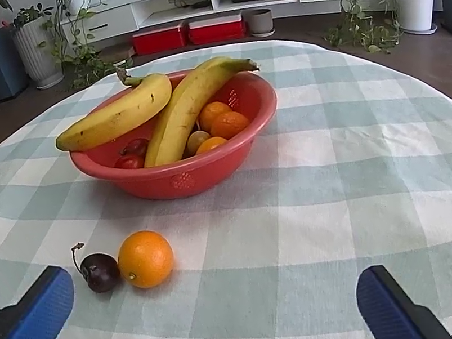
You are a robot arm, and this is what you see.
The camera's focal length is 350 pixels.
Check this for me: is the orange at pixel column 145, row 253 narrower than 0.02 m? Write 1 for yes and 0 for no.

0

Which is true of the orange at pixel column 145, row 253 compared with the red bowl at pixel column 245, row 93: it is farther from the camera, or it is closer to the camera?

closer

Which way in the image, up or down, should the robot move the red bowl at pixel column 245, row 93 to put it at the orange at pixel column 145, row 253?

down

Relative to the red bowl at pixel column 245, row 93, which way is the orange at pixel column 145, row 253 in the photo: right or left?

left

